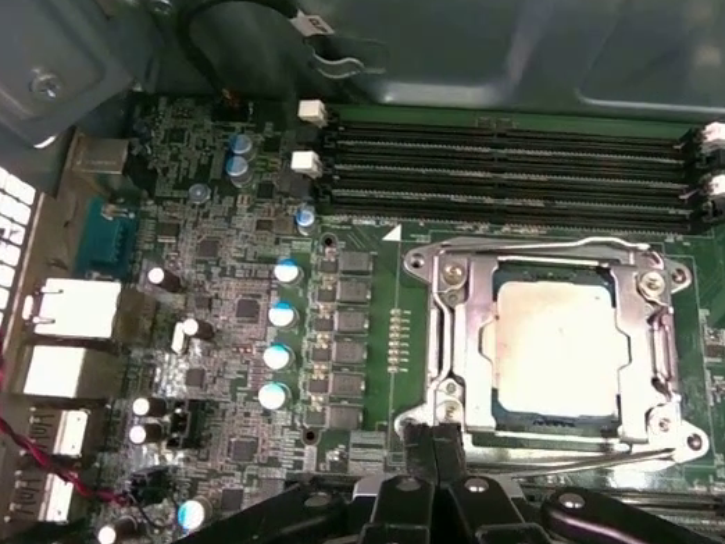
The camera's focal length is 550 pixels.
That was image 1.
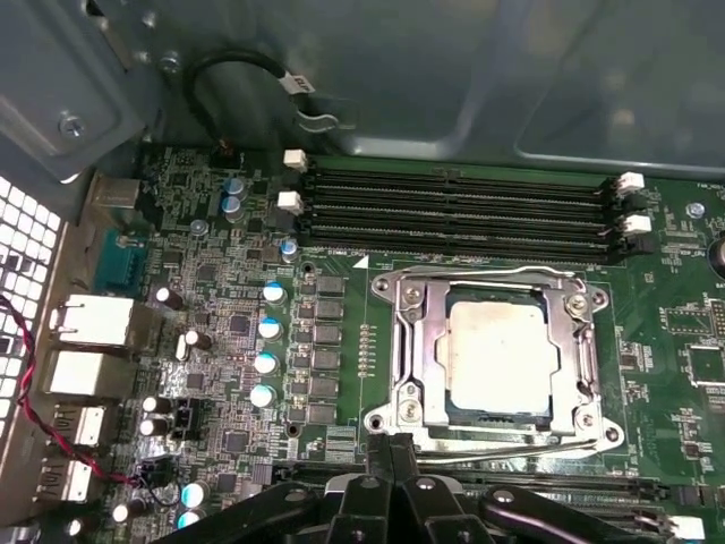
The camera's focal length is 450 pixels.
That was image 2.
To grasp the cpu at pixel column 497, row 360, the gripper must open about 4.9 centimeters.
